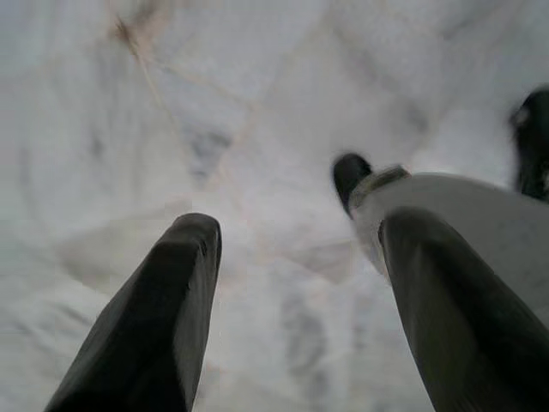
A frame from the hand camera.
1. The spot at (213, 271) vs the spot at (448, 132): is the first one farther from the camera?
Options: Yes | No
No
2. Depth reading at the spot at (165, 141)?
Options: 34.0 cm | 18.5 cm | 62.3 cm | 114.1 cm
62.3 cm
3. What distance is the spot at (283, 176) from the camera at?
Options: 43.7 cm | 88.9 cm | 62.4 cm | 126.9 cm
62.4 cm
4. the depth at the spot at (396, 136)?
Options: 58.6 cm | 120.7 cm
58.6 cm
